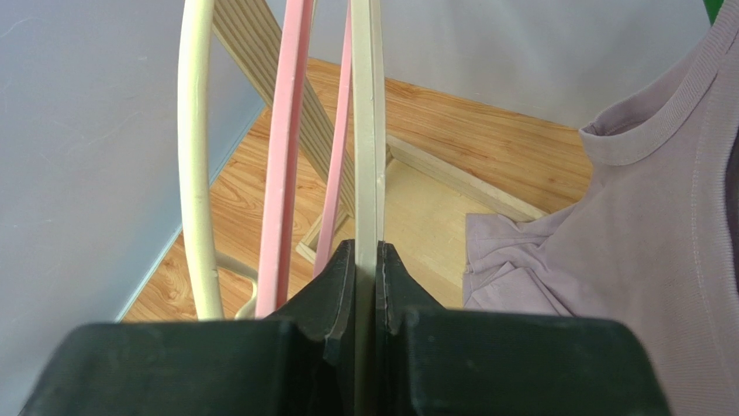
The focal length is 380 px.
What depth does the camera see the spot at (x=660, y=123) at?
=> The spot at (x=660, y=123) sits 24.1 cm from the camera.
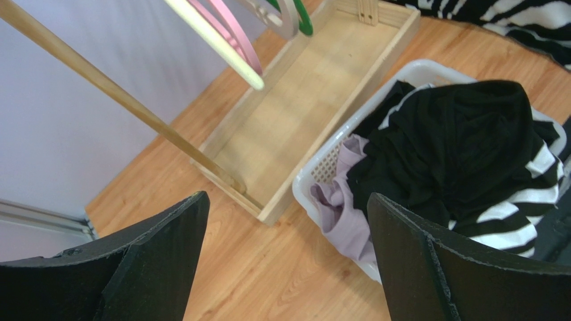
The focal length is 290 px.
What depth does the camera see the spot at (x=484, y=284) at?
=> The spot at (x=484, y=284) sits 6.0 cm from the camera.
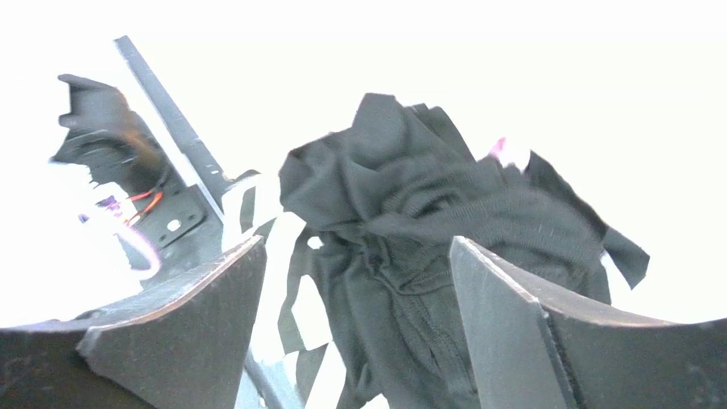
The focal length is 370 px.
What depth does the camera see the spot at (x=710, y=167) at?
=> The spot at (x=710, y=167) sits 40.8 cm from the camera.
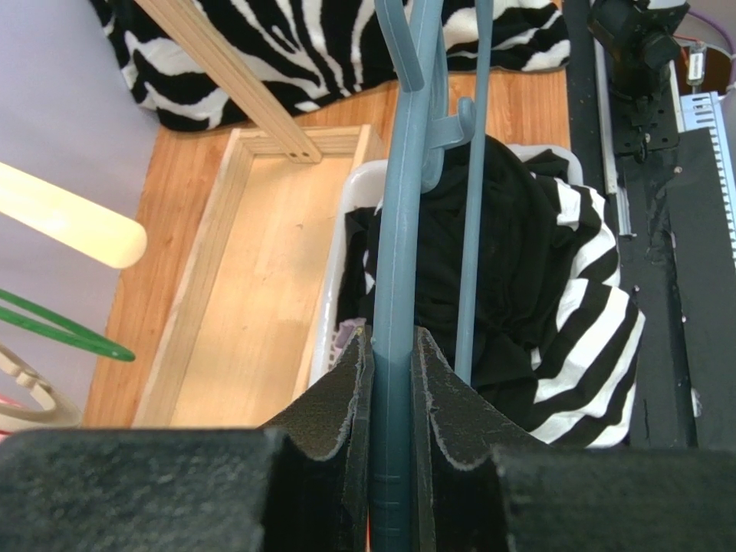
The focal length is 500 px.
What depth does the camera see the spot at (x=352, y=234) at?
=> The spot at (x=352, y=234) sits 54.4 cm from the camera.
